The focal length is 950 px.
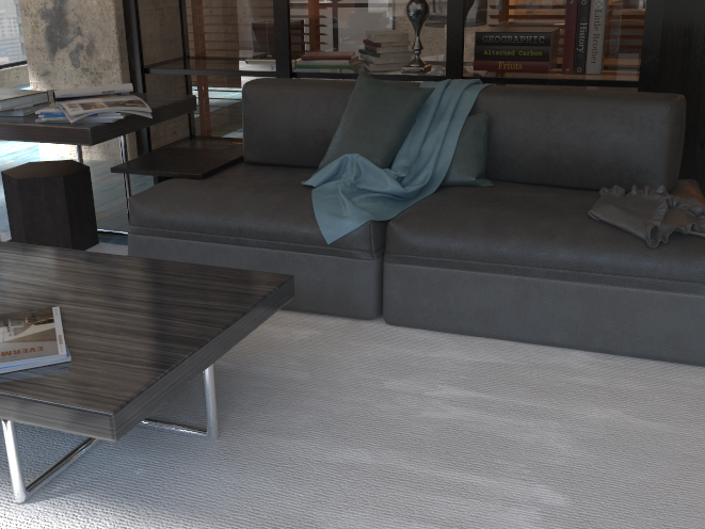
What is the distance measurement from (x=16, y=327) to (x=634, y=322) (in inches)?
68.7

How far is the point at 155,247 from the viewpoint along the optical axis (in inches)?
134

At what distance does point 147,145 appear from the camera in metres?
5.62

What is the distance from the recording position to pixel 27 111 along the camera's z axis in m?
3.84

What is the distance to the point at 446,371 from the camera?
280 centimetres

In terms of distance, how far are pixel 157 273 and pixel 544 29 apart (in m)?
3.03

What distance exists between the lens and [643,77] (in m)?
4.51

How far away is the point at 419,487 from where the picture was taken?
2.20m

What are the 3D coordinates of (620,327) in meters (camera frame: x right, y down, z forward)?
(0.80, 0.19, 2.85)

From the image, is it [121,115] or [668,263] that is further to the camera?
[121,115]

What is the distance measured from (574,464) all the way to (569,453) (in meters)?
0.05

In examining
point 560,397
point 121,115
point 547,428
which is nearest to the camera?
point 547,428

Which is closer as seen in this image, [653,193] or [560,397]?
[560,397]

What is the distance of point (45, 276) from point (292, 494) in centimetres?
105

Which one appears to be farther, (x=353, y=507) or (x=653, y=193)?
(x=653, y=193)

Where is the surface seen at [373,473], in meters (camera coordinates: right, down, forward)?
(0.05, 0.50, 2.27)

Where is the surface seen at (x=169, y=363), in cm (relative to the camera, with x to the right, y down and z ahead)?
(-42, 23, 214)

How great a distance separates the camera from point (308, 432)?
2.45 m

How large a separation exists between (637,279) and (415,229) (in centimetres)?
69

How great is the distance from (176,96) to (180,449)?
2.25 m

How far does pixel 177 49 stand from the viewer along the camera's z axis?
19.6 ft

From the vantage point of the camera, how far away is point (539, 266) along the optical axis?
9.50 feet

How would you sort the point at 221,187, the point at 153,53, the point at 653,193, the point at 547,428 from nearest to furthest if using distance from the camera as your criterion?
the point at 547,428, the point at 653,193, the point at 221,187, the point at 153,53
